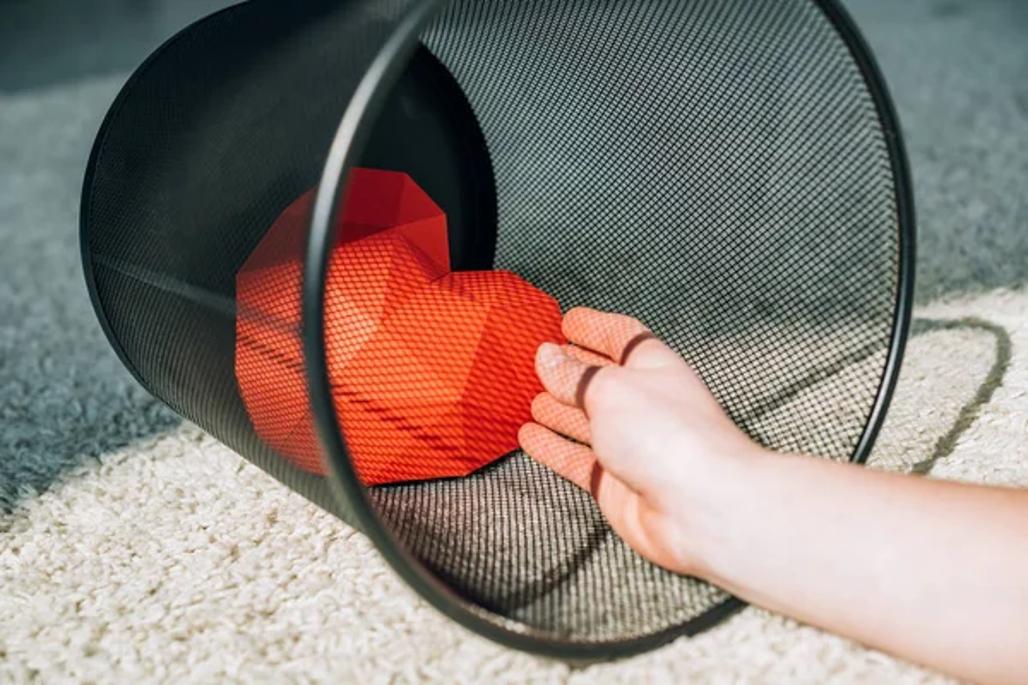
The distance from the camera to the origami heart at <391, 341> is 0.718 meters.
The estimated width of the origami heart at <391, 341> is 0.155 meters.
